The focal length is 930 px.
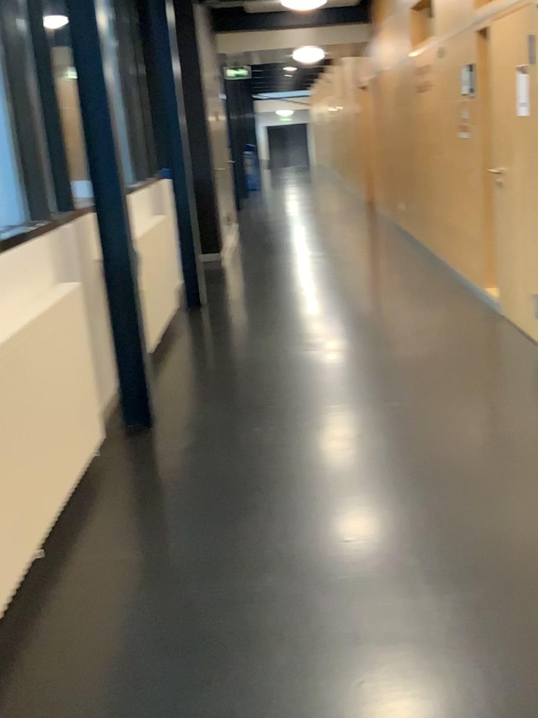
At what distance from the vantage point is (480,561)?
303cm

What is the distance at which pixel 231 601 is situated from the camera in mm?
2945

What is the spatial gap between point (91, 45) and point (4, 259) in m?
1.50

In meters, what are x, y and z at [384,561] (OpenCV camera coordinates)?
(0.39, 0.68, 3.10)

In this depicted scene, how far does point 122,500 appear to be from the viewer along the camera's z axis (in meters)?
3.87

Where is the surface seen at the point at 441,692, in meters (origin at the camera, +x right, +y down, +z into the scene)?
(0.44, 0.85, 2.38)

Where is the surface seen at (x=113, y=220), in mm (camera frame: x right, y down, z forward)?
(-777, -695, 4700)

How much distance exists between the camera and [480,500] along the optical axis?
349cm

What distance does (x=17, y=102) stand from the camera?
4269 millimetres

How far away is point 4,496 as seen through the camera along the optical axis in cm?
298

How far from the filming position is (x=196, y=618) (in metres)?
2.86

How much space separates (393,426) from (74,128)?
2.14 meters

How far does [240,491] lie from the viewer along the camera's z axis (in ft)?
12.5

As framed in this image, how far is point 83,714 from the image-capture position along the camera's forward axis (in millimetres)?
2454
